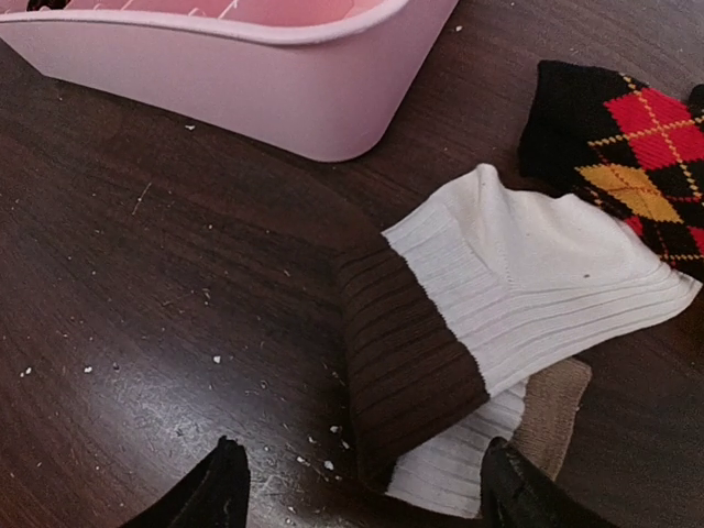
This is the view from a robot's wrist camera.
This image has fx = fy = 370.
Operator: In the actual world, the spot at pixel (428, 386) is how far from the spot at pixel (194, 391)?
Robot: 94 millimetres.
Operator: In the actual world, the spot at pixel (130, 151) is how far from the spot at pixel (268, 229)?
Robot: 99 millimetres.
Operator: In the actual world, the spot at pixel (191, 187) is how far from the spot at pixel (271, 171)?
Robot: 40 millimetres.
